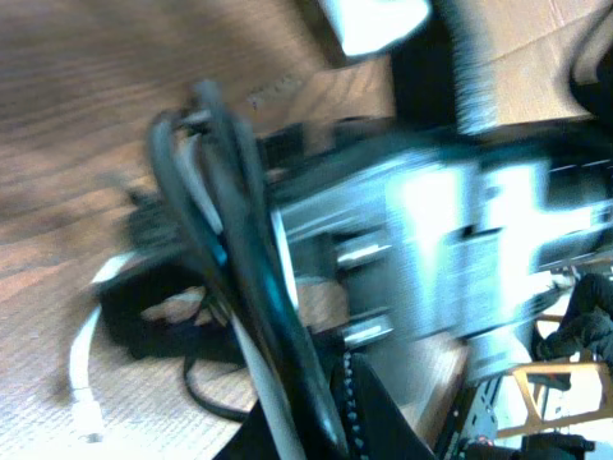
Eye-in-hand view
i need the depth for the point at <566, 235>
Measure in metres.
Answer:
0.124 m
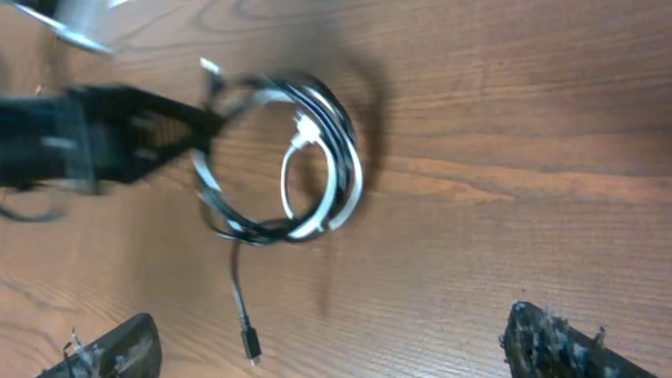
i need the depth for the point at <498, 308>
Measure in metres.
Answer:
0.286 m
